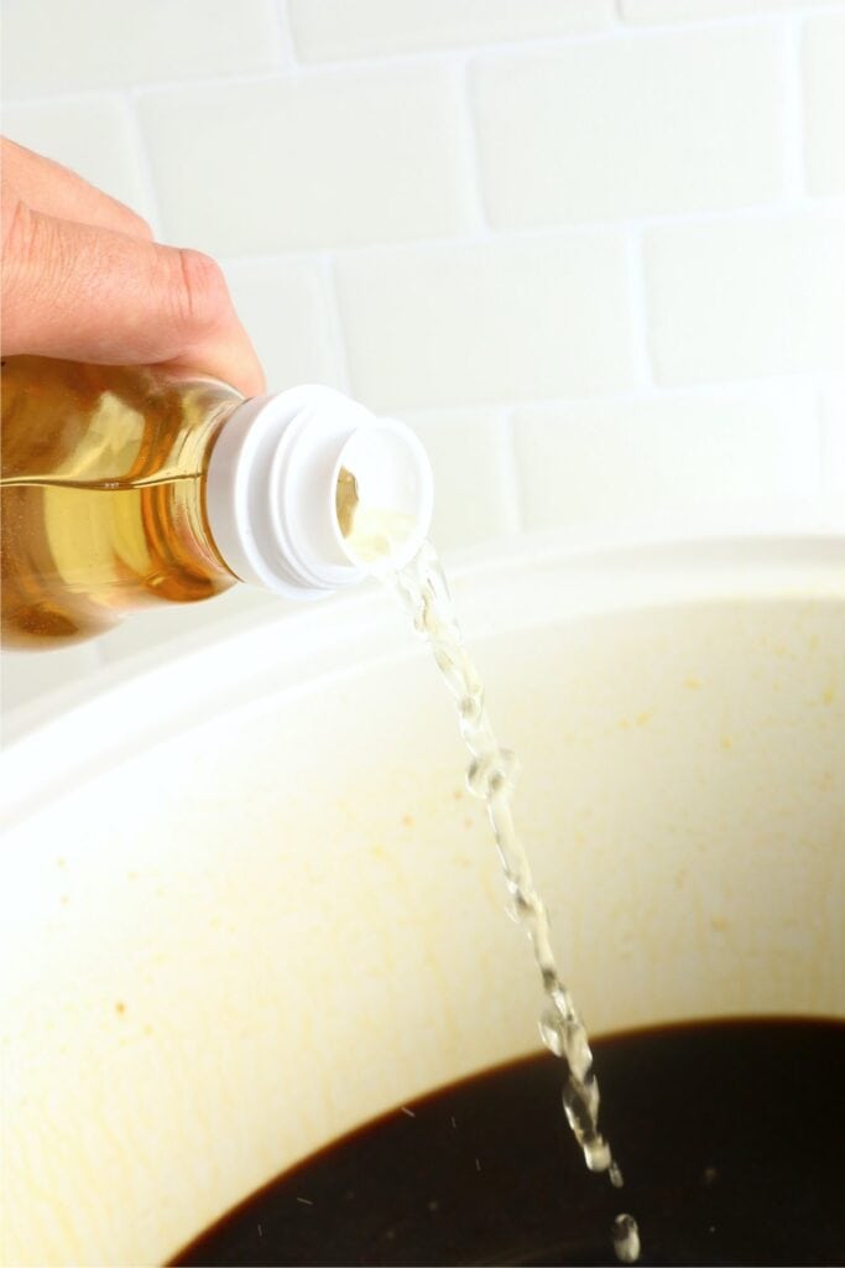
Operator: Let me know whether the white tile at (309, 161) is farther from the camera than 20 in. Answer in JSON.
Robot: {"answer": true}
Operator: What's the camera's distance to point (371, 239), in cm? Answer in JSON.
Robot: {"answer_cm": 110.6}
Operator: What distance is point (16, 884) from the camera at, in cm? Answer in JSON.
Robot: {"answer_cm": 84.3}
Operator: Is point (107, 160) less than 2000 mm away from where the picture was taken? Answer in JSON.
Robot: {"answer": true}
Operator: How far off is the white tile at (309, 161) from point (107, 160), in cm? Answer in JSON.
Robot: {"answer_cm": 9.8}
